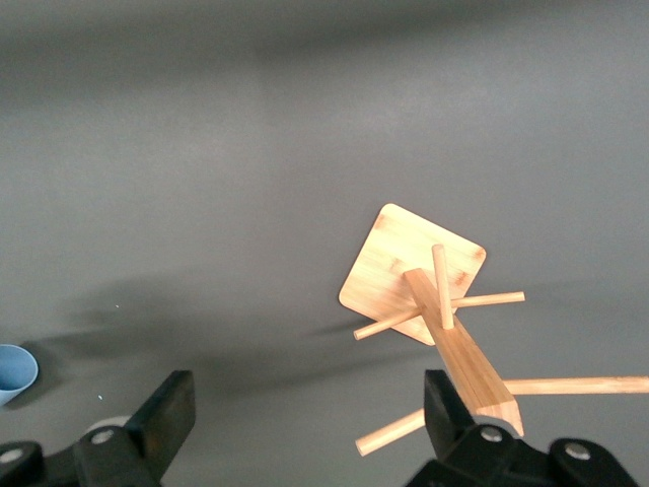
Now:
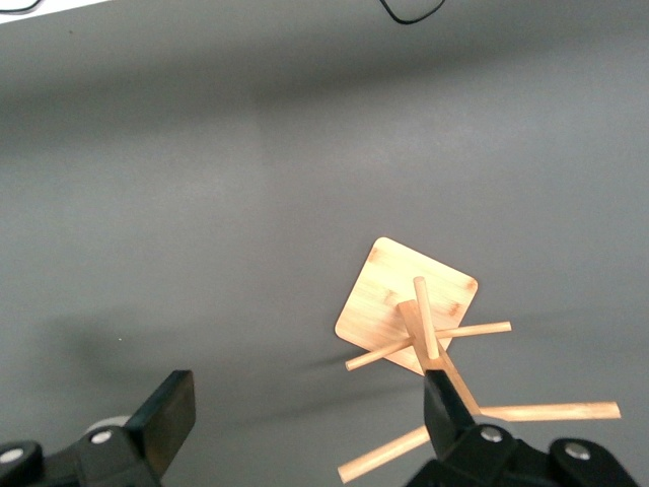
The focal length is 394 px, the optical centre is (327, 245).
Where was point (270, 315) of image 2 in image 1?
[272, 282]
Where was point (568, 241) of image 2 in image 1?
[580, 211]
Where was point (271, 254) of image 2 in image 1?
[273, 219]
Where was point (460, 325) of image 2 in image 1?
[468, 294]
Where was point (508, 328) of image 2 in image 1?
[521, 298]
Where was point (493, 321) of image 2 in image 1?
[504, 291]
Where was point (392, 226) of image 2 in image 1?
[400, 192]
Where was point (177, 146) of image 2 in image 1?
[173, 104]
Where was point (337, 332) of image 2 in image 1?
[341, 300]
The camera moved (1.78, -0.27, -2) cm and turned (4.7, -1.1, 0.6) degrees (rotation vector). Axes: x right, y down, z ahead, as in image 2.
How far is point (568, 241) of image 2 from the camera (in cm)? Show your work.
In image 1: (580, 211)
Lens distortion: small
With the camera's turn undone = (580, 211) rotated by (-4.7, 1.1, -0.6) degrees = (590, 240)
Shift in x = 590 - 568 = 22 px
Pixels from centre = 590 - 327 = 263 px
Depth = (focal length * move right - pixels from centre * move ahead) / shift = (394 * 1.78 - 263 * (-2)) / 22 = (701.32 - (-526)) / 22 = 1227.32 / 22 = 55.8 cm
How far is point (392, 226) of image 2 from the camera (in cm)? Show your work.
In image 1: (400, 192)
Lens distortion: small
With the camera's turn undone = (400, 192) rotated by (-4.7, 1.1, -0.6) degrees = (407, 224)
Shift in x = 407 - 392 = 15 px
Pixels from centre = 407 - 327 = 80 px
Depth = (focal length * move right - pixels from centre * move ahead) / shift = (394 * 1.78 - 80 * (-2)) / 15 = (701.32 - (-160)) / 15 = 861.32 / 15 = 57.4 cm
